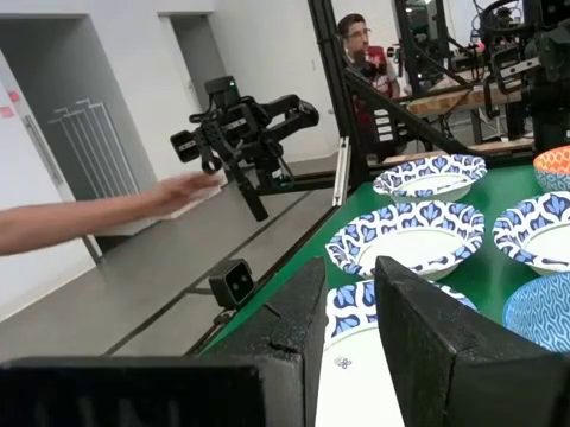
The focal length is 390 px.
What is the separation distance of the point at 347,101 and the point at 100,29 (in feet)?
12.02

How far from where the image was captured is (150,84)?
397.1 cm

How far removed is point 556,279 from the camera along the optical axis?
258mm

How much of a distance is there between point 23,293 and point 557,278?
371.9 centimetres

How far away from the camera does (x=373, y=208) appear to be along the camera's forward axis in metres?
0.66

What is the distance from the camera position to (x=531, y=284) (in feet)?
0.85

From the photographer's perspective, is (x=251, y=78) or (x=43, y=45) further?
(x=251, y=78)

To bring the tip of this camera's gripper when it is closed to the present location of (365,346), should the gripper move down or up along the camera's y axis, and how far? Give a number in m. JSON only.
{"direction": "down", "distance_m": 0.098}

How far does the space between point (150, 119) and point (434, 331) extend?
13.801 ft

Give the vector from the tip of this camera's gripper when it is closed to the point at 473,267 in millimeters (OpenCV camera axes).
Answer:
(186, 41, 297)

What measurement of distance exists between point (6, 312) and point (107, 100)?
2001 millimetres

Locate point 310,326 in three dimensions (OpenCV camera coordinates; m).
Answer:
(0.005, 0.020, 0.069)

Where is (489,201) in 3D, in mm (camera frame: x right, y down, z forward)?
(305, -19, 546)

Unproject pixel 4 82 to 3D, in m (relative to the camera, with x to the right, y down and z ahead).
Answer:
(-2.239, -1.052, 3.285)

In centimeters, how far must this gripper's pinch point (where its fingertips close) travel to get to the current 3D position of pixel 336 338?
26.2

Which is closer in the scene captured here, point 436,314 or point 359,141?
point 436,314

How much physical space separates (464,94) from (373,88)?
497 mm

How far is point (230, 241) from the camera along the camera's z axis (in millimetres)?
3181

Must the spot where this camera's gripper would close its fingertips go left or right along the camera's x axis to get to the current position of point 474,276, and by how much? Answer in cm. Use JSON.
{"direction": "right", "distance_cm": 17.9}

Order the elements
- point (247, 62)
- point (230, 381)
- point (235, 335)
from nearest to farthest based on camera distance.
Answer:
point (230, 381) < point (235, 335) < point (247, 62)

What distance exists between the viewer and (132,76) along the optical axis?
12.582ft

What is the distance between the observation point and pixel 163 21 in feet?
13.61

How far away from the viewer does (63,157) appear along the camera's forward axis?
4.04 meters

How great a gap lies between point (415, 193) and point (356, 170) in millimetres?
263

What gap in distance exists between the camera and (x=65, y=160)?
13.300ft

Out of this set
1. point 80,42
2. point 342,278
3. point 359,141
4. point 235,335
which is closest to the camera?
point 235,335

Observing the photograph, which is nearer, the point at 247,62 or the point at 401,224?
the point at 401,224
